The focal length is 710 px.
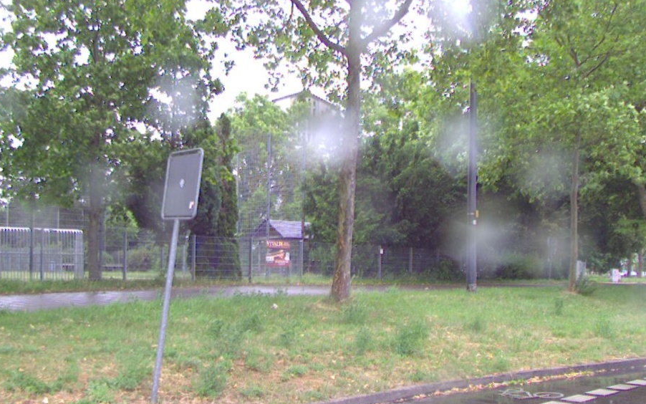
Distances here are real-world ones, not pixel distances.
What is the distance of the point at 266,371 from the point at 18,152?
13.4 m

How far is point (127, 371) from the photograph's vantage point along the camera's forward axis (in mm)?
7265

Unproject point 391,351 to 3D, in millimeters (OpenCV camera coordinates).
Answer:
(995, 2124, 10563)

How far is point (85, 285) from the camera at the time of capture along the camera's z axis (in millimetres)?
17522

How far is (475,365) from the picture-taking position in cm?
1049

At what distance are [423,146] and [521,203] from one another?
23.6ft

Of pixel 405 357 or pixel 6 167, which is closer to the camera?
pixel 405 357

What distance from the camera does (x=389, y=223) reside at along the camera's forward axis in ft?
97.3

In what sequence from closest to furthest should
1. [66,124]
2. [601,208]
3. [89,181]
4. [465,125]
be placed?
[66,124], [89,181], [465,125], [601,208]

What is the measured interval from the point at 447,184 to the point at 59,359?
2563 cm

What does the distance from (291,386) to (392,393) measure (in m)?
1.36

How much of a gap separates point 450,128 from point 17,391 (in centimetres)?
2447

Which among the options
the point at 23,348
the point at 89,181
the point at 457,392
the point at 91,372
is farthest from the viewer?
the point at 89,181

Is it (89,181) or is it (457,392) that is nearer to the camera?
(457,392)

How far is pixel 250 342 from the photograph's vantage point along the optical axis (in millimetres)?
9859

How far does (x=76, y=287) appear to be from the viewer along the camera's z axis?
17.2 m

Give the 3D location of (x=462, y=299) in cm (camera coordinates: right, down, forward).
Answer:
(338, 233, 1785)

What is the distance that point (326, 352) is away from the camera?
32.3 ft

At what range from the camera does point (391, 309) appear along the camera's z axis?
14.9 meters

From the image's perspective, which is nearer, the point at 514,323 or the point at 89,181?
the point at 514,323

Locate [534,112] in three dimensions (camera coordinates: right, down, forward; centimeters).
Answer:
(617, -249, 2239)

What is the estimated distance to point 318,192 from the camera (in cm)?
3054

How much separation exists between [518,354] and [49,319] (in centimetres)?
735
